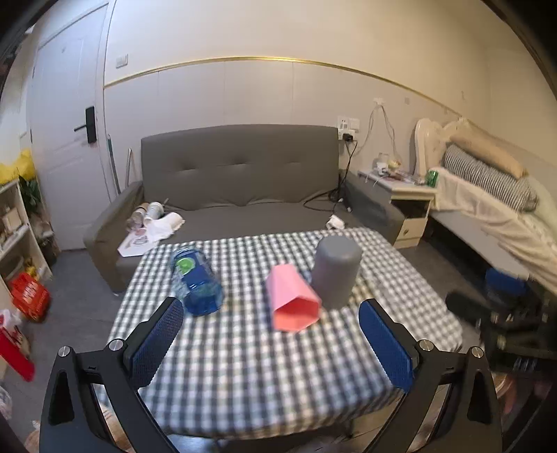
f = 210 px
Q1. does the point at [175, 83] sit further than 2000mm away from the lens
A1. No

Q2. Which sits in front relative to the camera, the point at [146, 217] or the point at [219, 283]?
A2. The point at [219, 283]

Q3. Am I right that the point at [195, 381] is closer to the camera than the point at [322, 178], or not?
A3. Yes

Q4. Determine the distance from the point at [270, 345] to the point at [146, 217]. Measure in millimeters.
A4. 952mm

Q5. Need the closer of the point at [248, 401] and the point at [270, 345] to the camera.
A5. The point at [248, 401]

